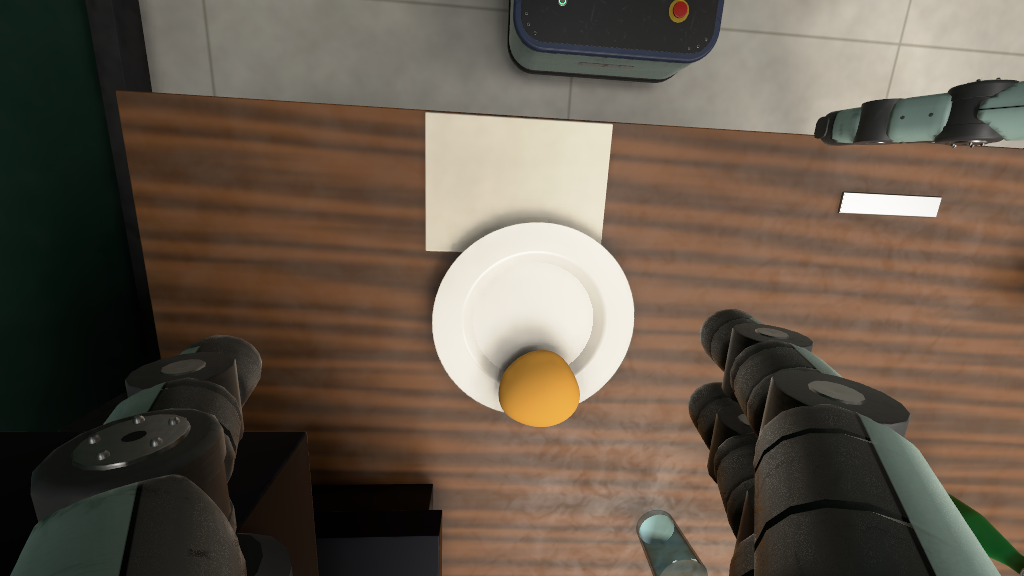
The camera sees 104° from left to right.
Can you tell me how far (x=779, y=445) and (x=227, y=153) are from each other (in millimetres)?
565

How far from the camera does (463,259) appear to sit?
19.29 inches

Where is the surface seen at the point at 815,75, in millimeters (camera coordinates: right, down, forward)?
(924, -647, 1232)

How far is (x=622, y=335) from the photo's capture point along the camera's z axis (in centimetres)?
53.0

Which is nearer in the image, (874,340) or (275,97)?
(874,340)

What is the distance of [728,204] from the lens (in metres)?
0.516

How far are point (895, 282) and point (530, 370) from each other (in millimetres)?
523

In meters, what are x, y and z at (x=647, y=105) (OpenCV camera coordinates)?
(0.407, -0.549, 1.217)

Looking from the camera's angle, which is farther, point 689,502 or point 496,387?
point 689,502

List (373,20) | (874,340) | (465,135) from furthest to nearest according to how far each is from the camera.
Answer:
(373,20)
(874,340)
(465,135)

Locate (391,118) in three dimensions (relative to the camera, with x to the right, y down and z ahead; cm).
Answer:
(-13.8, -19.4, 46.3)

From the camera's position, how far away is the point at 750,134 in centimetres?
49.7

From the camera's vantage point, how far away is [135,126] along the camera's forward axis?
0.445 m

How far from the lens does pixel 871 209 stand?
527mm

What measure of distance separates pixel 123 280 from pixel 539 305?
1243mm

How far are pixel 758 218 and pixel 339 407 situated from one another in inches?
23.80

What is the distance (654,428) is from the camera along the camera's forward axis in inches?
23.13

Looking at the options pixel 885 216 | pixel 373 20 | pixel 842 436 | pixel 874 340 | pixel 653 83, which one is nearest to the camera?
pixel 842 436

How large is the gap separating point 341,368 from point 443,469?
204 mm

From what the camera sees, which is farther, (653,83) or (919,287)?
(653,83)

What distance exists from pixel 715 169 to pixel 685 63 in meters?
0.625

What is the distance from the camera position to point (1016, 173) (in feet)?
1.754

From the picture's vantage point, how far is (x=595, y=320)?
0.532m
